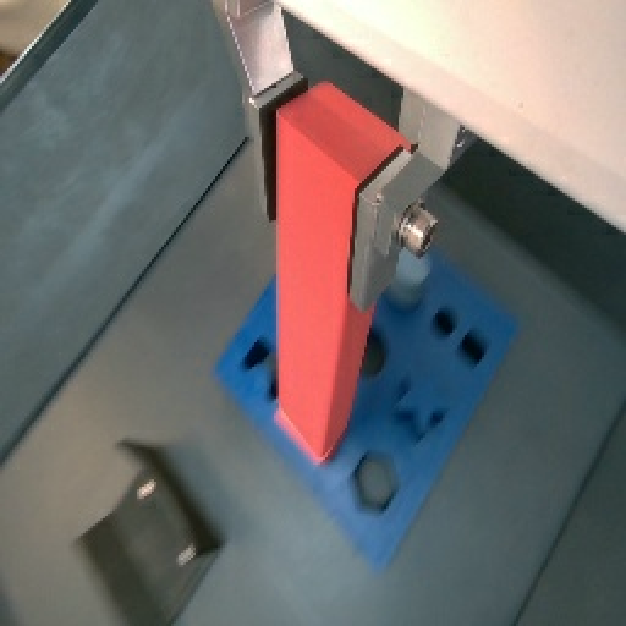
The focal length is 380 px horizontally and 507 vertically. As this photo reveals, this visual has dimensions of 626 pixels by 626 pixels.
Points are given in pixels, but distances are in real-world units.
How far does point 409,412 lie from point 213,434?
23.7 centimetres

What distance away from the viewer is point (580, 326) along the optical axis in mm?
415

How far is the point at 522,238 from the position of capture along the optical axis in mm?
434

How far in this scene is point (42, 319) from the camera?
1.575ft

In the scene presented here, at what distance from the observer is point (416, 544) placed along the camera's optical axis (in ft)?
1.281

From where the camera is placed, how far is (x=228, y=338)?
48.1 cm

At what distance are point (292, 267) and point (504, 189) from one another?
0.355 m

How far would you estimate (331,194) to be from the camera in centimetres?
12.3

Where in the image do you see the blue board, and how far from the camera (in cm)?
(465, 370), 37.7 cm

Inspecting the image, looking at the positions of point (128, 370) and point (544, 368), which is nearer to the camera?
point (544, 368)

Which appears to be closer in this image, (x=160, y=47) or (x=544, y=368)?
(x=544, y=368)

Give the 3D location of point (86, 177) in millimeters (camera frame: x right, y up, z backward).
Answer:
(-276, 128, -477)

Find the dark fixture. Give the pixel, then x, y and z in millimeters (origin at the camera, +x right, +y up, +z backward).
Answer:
(145, 541), at (-182, -195, -429)

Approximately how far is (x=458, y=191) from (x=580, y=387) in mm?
210

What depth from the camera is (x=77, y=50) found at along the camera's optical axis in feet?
1.491

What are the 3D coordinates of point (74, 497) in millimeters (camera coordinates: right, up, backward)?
(-284, -170, -463)

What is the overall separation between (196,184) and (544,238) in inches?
17.12

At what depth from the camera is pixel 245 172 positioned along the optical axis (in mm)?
537
